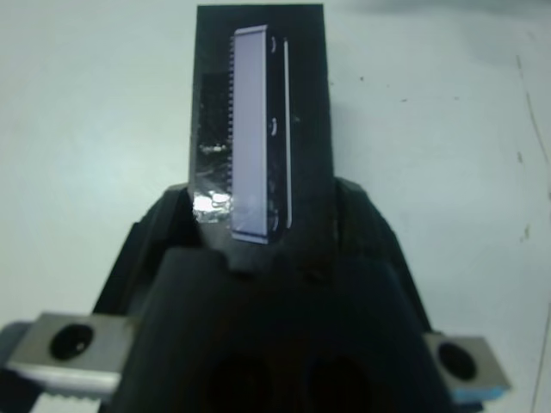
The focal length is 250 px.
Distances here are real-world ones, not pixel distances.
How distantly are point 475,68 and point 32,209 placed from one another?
0.30 m

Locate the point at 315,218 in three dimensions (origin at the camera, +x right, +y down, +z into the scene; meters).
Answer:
(0.020, 0.004, 0.091)

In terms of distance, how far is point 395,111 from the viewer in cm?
16.5

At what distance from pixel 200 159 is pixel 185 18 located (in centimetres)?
13.1

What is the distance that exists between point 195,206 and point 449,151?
164 millimetres

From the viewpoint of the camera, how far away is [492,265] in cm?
15.4

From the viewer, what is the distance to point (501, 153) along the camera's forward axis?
0.16 m

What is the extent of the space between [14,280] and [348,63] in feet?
0.80

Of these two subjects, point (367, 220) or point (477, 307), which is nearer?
point (367, 220)

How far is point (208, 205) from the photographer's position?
0.313 feet

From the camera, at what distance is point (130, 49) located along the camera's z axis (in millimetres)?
164

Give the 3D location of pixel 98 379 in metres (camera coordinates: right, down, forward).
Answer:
(-0.029, 0.031, 0.046)

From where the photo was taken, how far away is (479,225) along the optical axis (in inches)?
6.18

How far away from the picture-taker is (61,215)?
0.15 m

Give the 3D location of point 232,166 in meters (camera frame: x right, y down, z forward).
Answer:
(-0.010, -0.016, 0.095)

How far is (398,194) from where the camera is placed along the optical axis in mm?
159

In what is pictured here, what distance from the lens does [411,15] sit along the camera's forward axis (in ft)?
0.57

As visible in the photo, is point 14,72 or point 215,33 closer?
point 215,33

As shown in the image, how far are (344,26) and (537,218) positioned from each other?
178mm

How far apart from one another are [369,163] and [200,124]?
0.364 feet

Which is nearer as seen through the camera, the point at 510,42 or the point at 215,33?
the point at 215,33
